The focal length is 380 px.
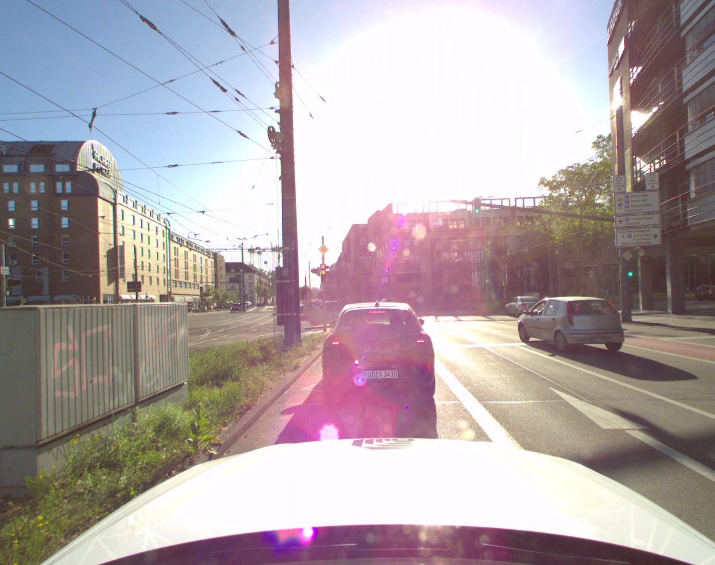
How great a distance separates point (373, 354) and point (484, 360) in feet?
14.5

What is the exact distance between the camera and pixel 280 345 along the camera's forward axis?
1094 centimetres

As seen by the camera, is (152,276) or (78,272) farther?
(152,276)

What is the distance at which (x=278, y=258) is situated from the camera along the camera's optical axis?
10905 mm

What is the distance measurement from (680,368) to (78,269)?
244ft

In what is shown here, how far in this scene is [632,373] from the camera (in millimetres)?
6903

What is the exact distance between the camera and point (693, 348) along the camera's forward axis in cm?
962

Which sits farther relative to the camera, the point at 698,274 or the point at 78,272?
the point at 698,274

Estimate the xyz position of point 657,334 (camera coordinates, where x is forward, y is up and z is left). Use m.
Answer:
(13.15, -1.87, -10.90)

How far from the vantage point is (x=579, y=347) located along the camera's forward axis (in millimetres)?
9148

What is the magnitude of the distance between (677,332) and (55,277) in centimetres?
7648

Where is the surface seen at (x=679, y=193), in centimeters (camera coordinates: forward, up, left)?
(2153, 517, -1901)

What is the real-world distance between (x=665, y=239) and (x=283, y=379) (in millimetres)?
26065

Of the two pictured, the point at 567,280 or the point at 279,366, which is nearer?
the point at 279,366

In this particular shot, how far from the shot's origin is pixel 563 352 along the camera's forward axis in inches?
380

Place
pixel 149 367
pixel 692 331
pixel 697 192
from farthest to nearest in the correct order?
1. pixel 697 192
2. pixel 692 331
3. pixel 149 367

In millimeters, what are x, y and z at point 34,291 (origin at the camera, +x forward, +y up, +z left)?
(61902, -1534, 49900)

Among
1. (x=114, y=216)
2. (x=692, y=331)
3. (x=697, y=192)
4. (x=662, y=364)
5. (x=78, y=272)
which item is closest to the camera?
(x=662, y=364)

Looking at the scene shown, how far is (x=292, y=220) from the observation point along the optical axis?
36.8 ft

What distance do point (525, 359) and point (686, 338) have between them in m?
7.40

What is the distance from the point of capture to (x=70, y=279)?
61993 millimetres

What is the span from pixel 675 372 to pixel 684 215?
1951 cm

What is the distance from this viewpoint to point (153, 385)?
4548 millimetres
